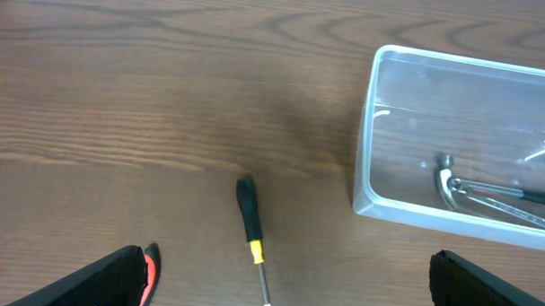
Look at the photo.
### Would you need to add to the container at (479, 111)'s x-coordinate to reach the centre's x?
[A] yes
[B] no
[B]

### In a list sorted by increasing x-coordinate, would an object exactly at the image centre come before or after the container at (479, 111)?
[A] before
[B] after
[A]

